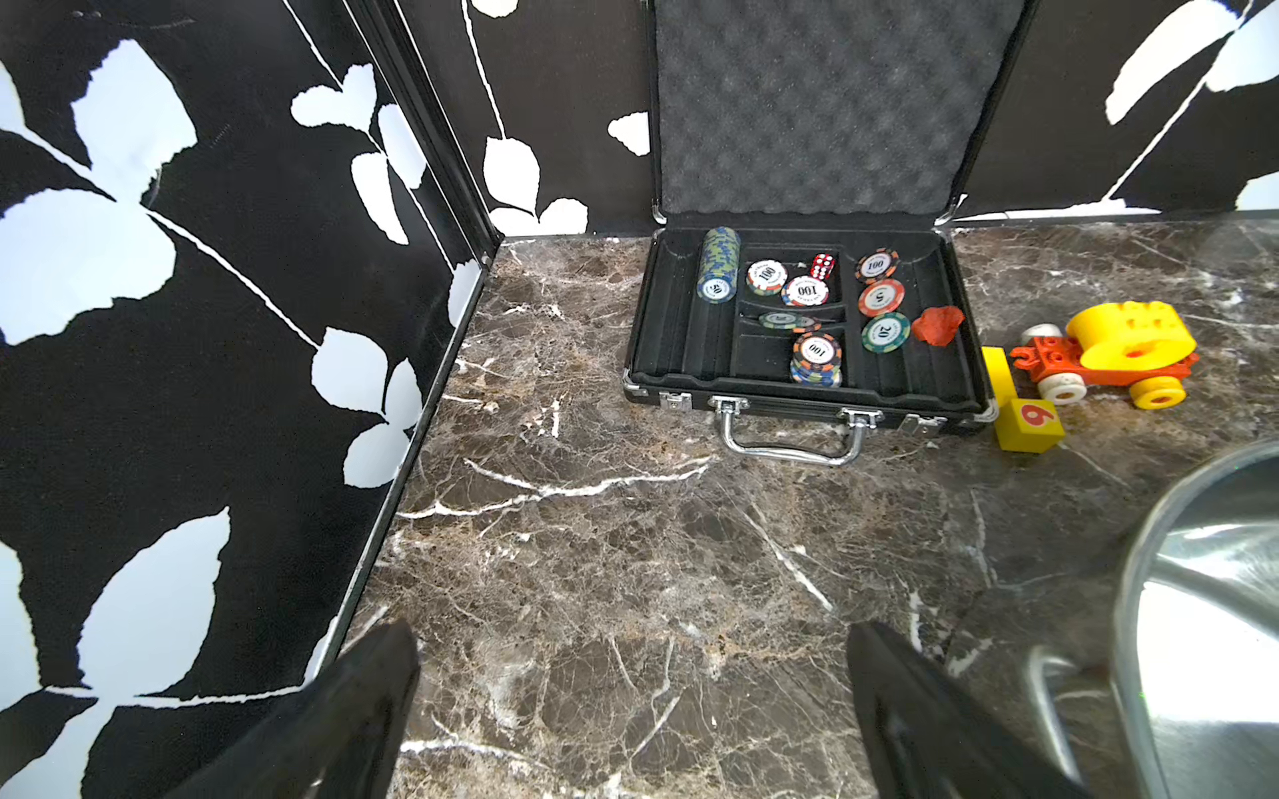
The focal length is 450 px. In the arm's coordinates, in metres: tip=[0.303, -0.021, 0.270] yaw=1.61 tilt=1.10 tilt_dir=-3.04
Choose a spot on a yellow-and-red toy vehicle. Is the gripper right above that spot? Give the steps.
Yellow-and-red toy vehicle: pixel (1130, 345)
Spot straight below the gripper: (678, 705)
Offset right in the picture ≈ 0.348 m
Offset up in the picture ≈ 0.202 m
Picture right, in the arm's axes = (cos(yaw), sin(yaw)) = (cos(1.61), sin(1.61)) = (-0.039, 0.999)
Picture up, in the arm's axes = (-sin(yaw), cos(yaw)) = (-0.999, -0.039)
Move = offset right · picture right + offset up · picture up = 0.348 · (-0.039, 0.999) + 0.202 · (-0.999, -0.039) = (-0.215, 0.340) m
Target = tip + move = (0.303, -0.021) + (-0.215, 0.340) = (0.088, 0.319) m
Distance to move = √((-0.215)² + 0.340²) = 0.402 m
Lined up (within 0.02 m)? 0.402 ≥ 0.02, so no
